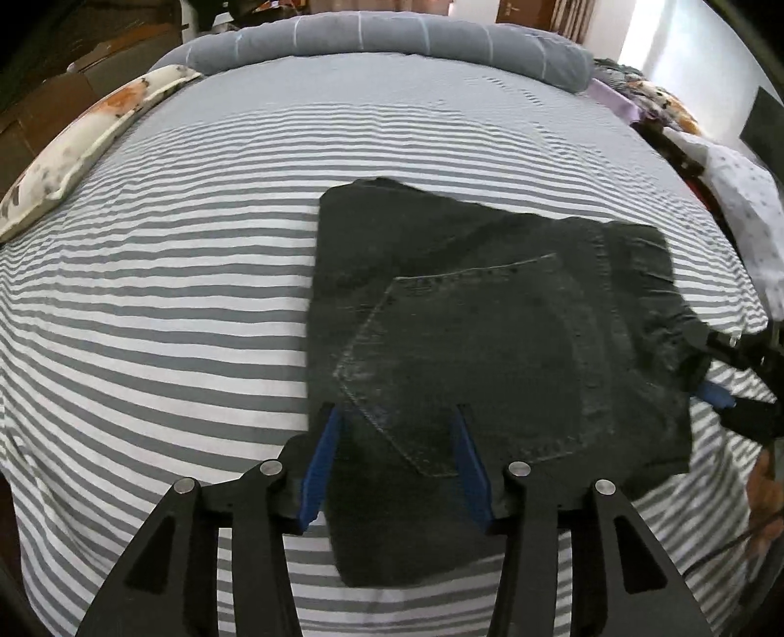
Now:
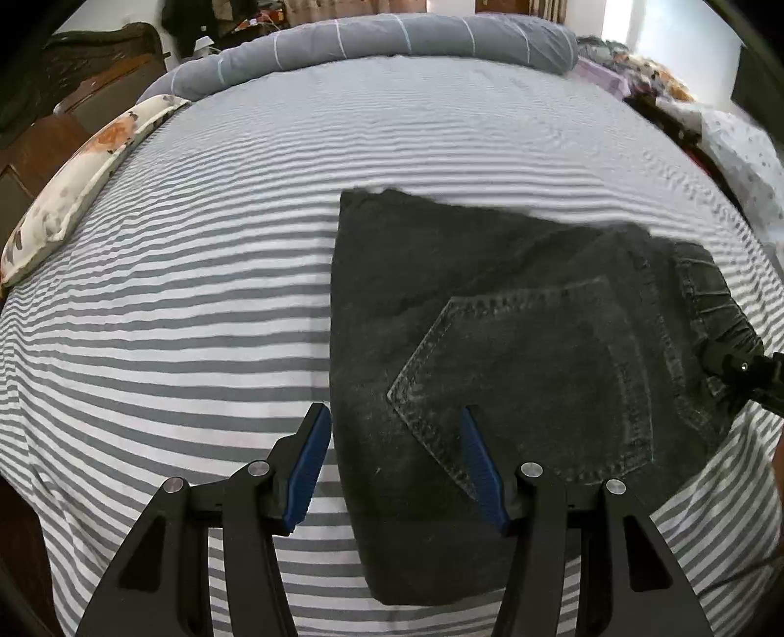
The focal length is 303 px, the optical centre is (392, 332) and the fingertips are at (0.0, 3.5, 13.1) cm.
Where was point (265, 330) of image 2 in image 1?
[262, 306]
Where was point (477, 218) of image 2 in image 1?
[467, 209]
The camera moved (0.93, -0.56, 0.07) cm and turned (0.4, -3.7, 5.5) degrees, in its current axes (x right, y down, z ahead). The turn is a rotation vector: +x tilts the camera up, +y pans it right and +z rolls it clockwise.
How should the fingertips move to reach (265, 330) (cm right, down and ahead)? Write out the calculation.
In image 1: (262, 306)
Lens distortion: small
With the camera's turn undone = (262, 306) rotated by (-0.4, 3.7, -5.5) degrees = (283, 320)
Shift in x = 283 - 265 = 18 px
Pixels from centre = 283 - 392 = -109 px
Depth = (focal length × move right - pixels from centre × move ahead) / shift = (303 × 0.93 - (-109) × 0.07) / 18 = (281.79 - (-7.63)) / 18 = 289.42 / 18 = 16.1 cm
Right of the camera ≈ -7.2 cm
Down from the camera ≈ -0.2 cm
From the fingertips = (right, down, depth) - fingertips = (-7.2, -0.2, 16.1) - (0.0, 3.5, 13.1) = (-7.2, -3.7, 3.0) cm
Between the fingers? no
